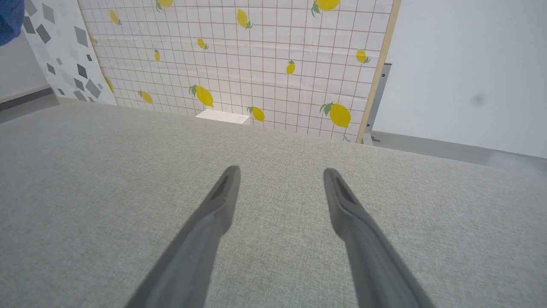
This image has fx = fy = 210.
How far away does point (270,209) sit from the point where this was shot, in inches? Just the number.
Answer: 8.1
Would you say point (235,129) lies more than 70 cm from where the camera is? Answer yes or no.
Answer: no
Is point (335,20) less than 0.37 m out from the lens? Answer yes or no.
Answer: no
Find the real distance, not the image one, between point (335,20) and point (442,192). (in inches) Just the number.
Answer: 24.2
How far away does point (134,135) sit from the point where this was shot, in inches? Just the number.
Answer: 12.7
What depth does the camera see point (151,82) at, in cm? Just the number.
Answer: 99.3
